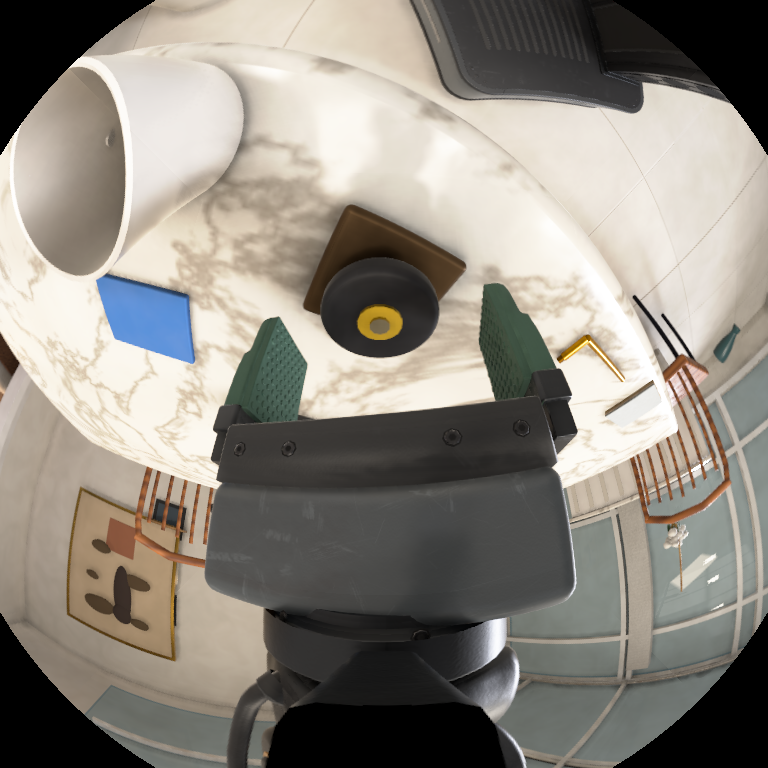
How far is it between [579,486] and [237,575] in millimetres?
2211

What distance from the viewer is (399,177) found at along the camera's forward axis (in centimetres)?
10.2

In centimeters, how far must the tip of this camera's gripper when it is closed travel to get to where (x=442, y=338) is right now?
7.7

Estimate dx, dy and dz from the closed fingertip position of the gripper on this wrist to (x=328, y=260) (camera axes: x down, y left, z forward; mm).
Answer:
(-38, 30, 3)

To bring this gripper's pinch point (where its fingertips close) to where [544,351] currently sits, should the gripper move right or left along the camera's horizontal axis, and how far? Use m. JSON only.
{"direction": "right", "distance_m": 0.054}

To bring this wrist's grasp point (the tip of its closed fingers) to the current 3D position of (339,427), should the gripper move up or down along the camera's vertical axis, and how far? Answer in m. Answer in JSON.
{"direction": "down", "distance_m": 0.039}

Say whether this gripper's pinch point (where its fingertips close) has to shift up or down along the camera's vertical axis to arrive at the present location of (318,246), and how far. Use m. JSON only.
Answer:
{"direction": "up", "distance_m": 0.048}

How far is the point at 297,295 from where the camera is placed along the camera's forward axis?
0.159 metres

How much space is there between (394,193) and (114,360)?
332 millimetres

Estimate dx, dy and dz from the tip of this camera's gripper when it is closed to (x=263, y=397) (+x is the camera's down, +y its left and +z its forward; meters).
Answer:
(0.033, 0.049, -0.027)

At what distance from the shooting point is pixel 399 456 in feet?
0.205

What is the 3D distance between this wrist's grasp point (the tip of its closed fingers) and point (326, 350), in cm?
8.5

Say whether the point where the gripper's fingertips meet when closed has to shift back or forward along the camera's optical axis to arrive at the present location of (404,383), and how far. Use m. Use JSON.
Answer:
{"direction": "forward", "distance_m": 0.109}

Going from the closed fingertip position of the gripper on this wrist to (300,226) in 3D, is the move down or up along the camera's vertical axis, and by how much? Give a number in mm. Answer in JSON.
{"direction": "up", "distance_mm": 56}

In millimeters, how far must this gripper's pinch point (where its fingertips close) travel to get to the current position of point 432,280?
44

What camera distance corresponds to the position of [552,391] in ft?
0.226

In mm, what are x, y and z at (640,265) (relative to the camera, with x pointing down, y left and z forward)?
(-550, -1191, 754)

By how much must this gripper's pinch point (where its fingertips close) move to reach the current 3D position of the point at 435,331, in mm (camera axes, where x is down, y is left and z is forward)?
(-10, -37, 58)

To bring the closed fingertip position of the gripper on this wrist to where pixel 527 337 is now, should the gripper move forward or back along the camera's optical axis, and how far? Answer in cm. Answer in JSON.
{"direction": "back", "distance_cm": 4.5}

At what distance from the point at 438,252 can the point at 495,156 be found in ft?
0.203
